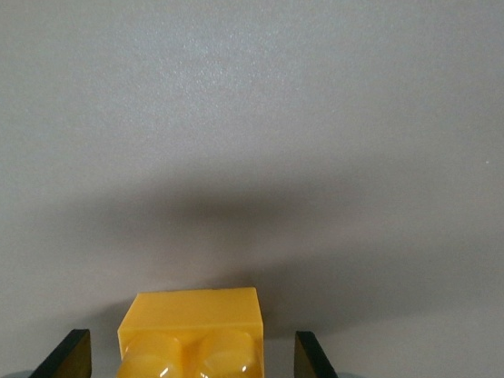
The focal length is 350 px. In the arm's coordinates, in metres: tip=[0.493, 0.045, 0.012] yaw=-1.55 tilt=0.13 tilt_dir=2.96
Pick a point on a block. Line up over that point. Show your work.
Block: pixel (183, 339)
Spot straight below the gripper: (194, 339)
Error right in the image ≈ -0.003 m
Error up in the image ≈ 0.009 m
Image right, in the arm's axes = (cos(yaw), sin(yaw)) = (cos(-1.55), sin(-1.55)) = (0.021, -1.000)
Image up, in the arm's axes = (-sin(yaw), cos(yaw)) = (1.000, 0.021)
Move = error right × image right + error up × image up = -0.003 × (0.021, -1.000) + 0.009 × (1.000, 0.021) = (0.009, 0.003) m
New position = tip + move = (0.493, 0.045) + (0.009, 0.003) = (0.502, 0.048) m
Length of the move = √(0.009² + 0.003²) = 0.009 m
Lined up to begin with (within 0.02 m)? 0.009 < 0.02, so yes
